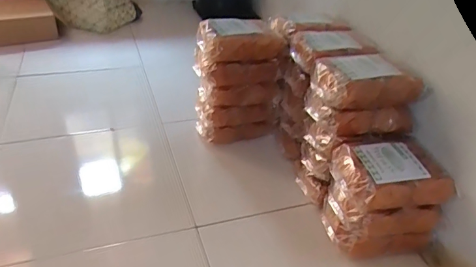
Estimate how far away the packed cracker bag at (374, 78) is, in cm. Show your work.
Edges: (310, 85), (422, 80)
Real size ≈ 21.0 cm
Apparent size = √((422 - 310)² + (85 - 80)²) = 112 px
Focal length ≈ 410 px
Distance from the camera = focal length × real size / apparent size = 410 × 21.0 / 112 = 76.9 cm
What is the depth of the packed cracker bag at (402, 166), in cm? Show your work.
Edges: (332, 178), (441, 166)
Real size ≈ 19.5 cm
Apparent size = √((441 - 332)² + (178 - 166)²) = 110 px
Distance from the camera = focal length × real size / apparent size = 410 × 19.5 / 110 = 72.7 cm
